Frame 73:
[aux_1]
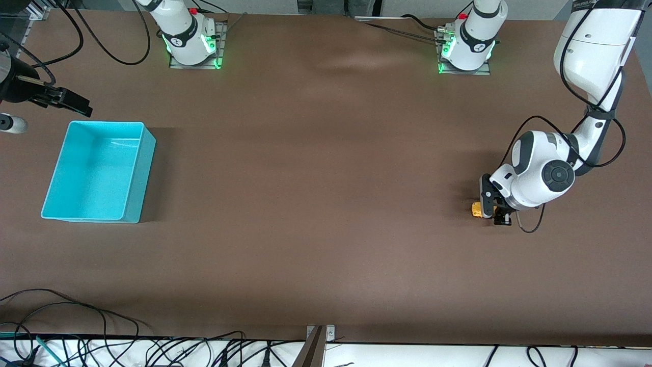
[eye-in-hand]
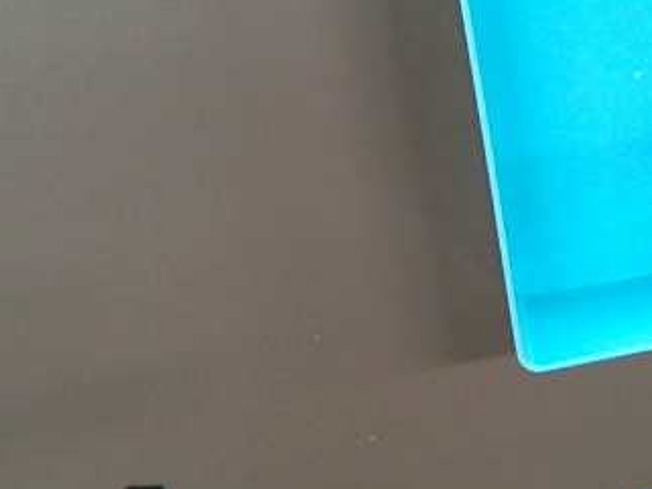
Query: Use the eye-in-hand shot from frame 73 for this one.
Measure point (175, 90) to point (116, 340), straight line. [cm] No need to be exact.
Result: 19cm
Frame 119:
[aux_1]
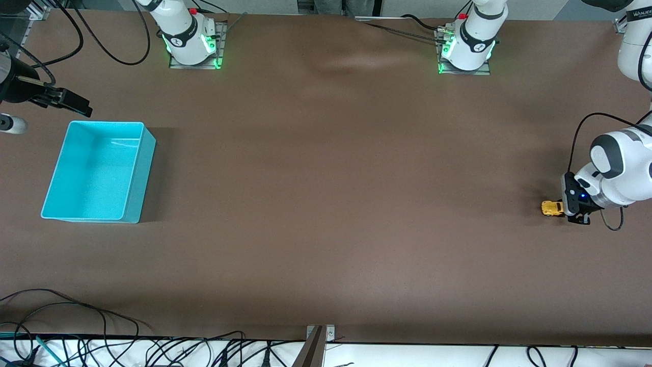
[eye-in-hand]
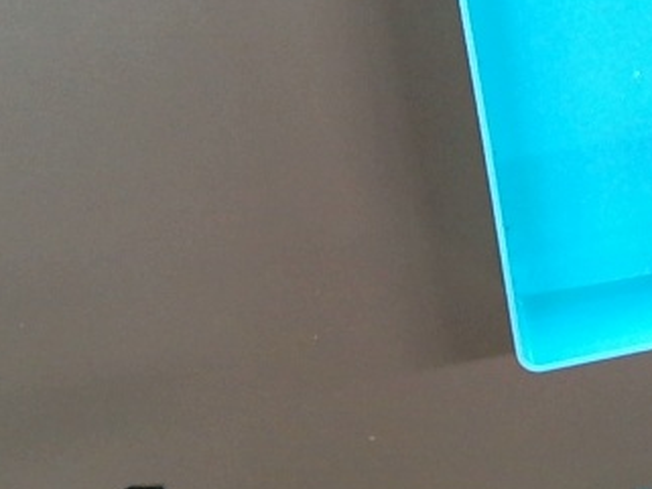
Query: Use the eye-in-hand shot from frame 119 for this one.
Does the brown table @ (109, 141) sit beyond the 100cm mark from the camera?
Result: no
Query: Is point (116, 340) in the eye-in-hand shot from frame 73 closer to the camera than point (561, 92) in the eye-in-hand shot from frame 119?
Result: no
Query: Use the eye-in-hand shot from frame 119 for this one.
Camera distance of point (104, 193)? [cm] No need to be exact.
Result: 58cm
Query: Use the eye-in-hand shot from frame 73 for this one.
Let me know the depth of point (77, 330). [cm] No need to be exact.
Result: 62cm
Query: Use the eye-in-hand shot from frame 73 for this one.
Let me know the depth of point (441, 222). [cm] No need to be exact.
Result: 57cm
